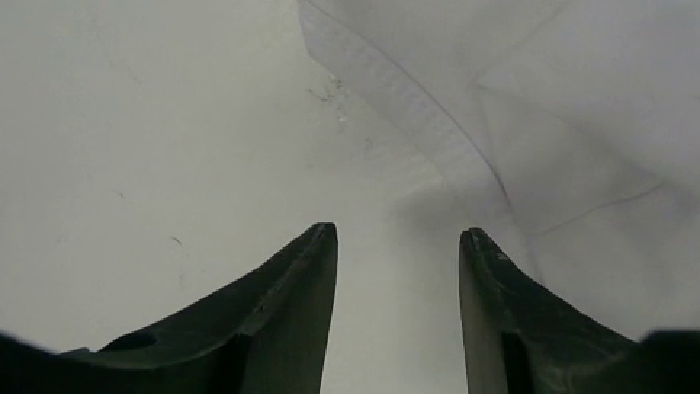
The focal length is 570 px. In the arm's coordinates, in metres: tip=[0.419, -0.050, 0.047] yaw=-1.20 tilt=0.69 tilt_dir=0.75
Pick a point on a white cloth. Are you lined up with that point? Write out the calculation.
White cloth: pixel (616, 15)
Where the gripper would land, going straight down: (425, 205)
Offset right in the picture ≈ 0.051 m
Offset up in the picture ≈ 0.057 m
Picture right, in the arm's axes = (cos(yaw), sin(yaw)) = (cos(-1.20), sin(-1.20)) = (0.362, -0.932)
Picture up, in the arm's axes = (-sin(yaw), cos(yaw)) = (0.932, 0.362)
Move = offset right × picture right + offset up × picture up = 0.051 × (0.362, -0.932) + 0.057 × (0.932, 0.362) = (0.072, -0.027) m
Target = tip + move = (0.419, -0.050) + (0.072, -0.027) = (0.491, -0.077) m
Length of the move = √(0.072² + (-0.027)²) = 0.077 m
Lined up (within 0.02 m)? 0.077 ≥ 0.02, so no
